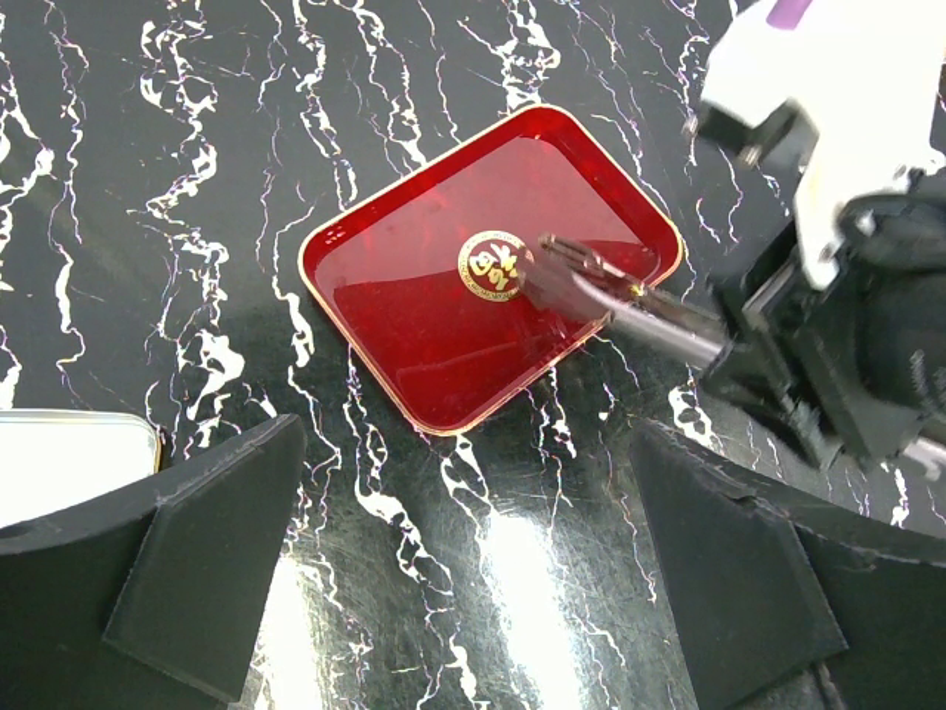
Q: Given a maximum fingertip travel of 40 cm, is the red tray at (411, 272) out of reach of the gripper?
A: no
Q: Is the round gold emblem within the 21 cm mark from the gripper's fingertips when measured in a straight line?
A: no
